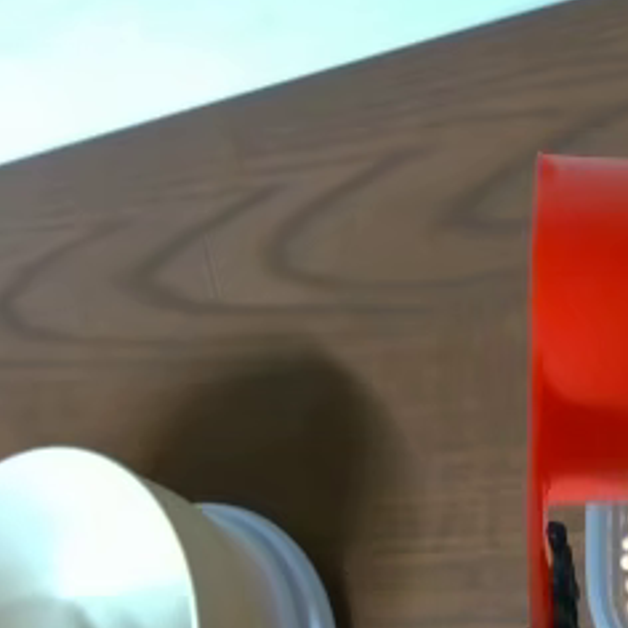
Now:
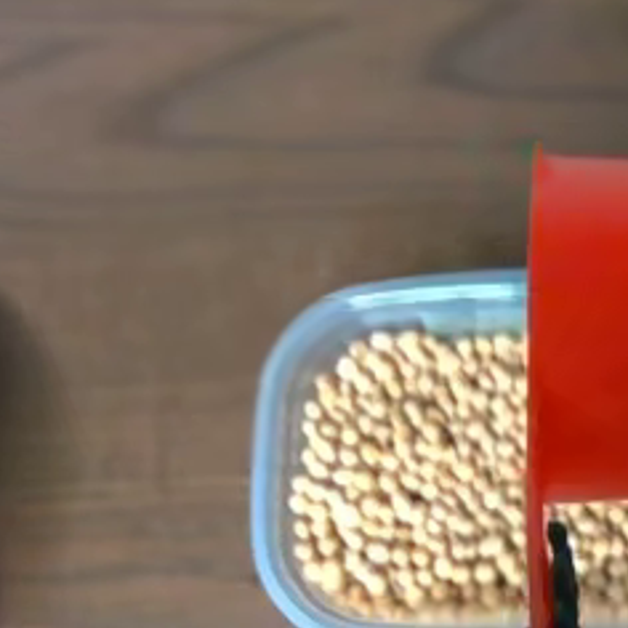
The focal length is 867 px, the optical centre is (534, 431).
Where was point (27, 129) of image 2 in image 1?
[373, 231]
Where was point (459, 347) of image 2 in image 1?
out of view
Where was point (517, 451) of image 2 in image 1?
out of view
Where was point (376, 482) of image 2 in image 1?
out of view
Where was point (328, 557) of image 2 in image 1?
out of view
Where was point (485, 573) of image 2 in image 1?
out of view
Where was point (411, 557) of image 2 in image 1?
out of view
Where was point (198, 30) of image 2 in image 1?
[511, 128]
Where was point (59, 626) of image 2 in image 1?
out of view
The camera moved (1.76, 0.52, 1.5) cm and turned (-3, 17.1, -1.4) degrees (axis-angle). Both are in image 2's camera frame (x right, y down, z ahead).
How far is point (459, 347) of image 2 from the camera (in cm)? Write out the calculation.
Match in image 1: out of view, so can't triangulate
Depth ≈ 28.7 cm
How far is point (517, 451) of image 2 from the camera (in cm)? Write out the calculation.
Match in image 1: out of view, so can't triangulate
Depth ≈ 27.8 cm
